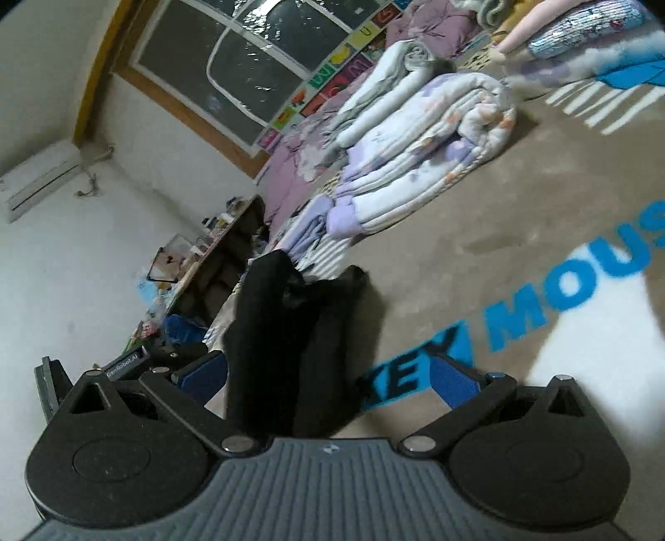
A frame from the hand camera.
The spot at pixel (461,118) is it farther from camera than the spot at pixel (549,406)?
Answer:
yes
Along the viewing direction, how far away is the spot at pixel (197,192)? Round it.
Answer:
Around 83 inches.
please estimate depth for the spot at pixel (463,298)
Round it.
Answer:
Estimated at 7 inches.
Assess if the spot at pixel (447,299) is at a larger distance from the camera than the spot at pixel (122,208).
Answer:
no
Can you estimate how far the spot at pixel (197,192) is from the spot at pixel (549,406)? Round it.
Answer:
That's roughly 95 inches.
Depth reading at the spot at pixel (488,251)? Round it.
Answer:
Estimated at 7 inches.
